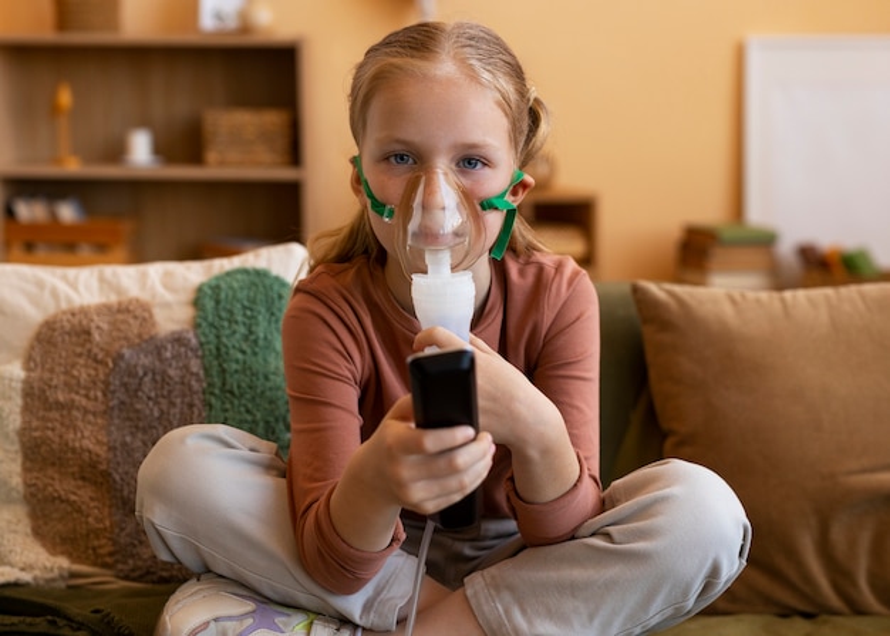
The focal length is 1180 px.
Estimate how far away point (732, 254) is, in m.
3.74
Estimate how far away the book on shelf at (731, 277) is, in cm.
376.2
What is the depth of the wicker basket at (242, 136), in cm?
380.9
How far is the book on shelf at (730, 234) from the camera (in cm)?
372.5
